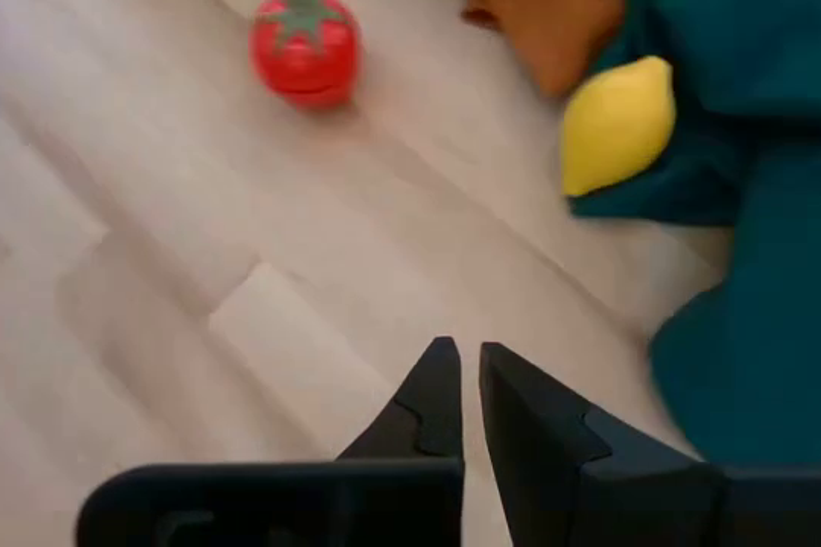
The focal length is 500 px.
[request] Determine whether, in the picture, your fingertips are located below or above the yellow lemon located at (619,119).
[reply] Below
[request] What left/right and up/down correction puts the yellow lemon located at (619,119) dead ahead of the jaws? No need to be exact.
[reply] Right: 0.07 metres, then up: 0.05 metres
